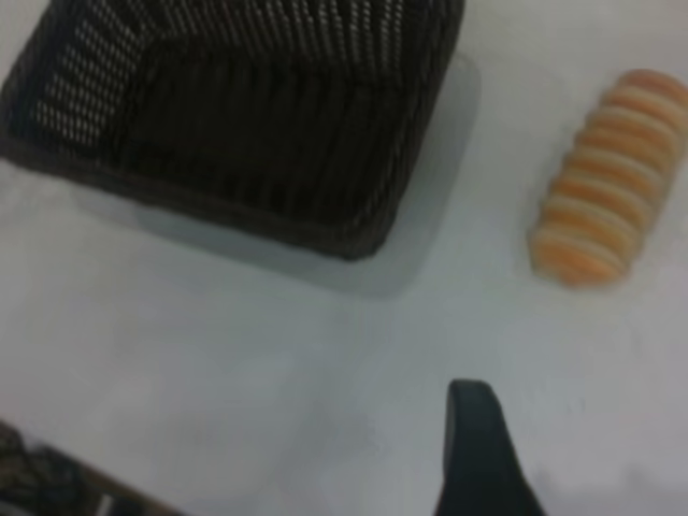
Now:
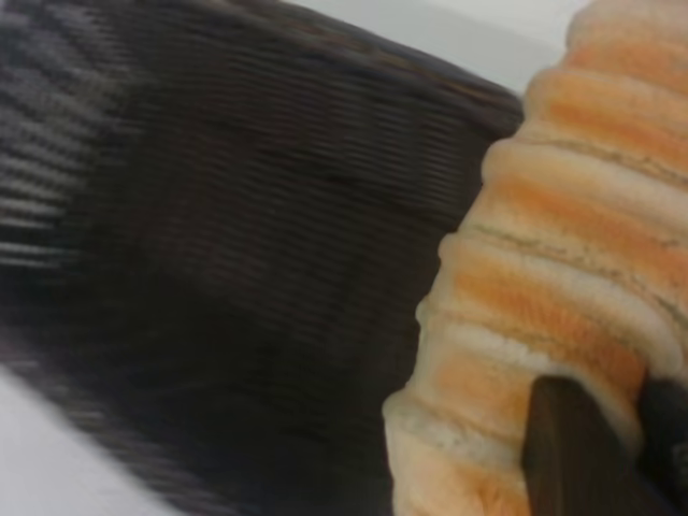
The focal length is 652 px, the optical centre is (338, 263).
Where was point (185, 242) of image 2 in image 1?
[193, 146]
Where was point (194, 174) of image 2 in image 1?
[192, 101]
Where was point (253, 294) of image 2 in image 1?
[251, 168]
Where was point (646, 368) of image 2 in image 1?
moved
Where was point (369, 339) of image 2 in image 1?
[339, 176]
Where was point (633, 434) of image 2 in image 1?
on the gripper
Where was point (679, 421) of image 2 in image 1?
on the gripper
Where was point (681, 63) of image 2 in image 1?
out of view
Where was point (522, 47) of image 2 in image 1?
out of view
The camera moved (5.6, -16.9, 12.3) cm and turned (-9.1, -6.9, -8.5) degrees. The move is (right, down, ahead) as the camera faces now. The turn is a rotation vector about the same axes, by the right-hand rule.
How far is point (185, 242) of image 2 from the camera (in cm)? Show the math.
Match in image 1: (193, 146)
Lens distortion: small
Corrected for the turn = (193, 146) rotated by (9.1, 6.9, 8.5) degrees = (296, 23)
Shift in y = 23 - 242 = -219 px
Pixels from centre = 23 - 263 = -240 px
Depth = (focal length * move down - pixels from centre * move ahead) / shift = (652 * (-16.9) - (-240) * 12.3) / (-219) = (-11018.8 - (-2952)) / (-219) = -8066.8 / (-219) = 36.8 cm
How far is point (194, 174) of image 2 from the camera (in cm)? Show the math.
Match in image 1: (192, 101)
Lens distortion: small
Corrected for the turn = (192, 101) rotated by (9.1, 6.9, 8.5) degrees = (301, -25)
Shift in y = -25 - 174 = -199 px
Pixels from centre = -25 - 263 = -288 px
Depth = (focal length * move down - pixels from centre * move ahead) / shift = (652 * (-16.9) - (-288) * 12.3) / (-199) = (-11018.8 - (-3542.4)) / (-199) = -7476.4 / (-199) = 37.6 cm
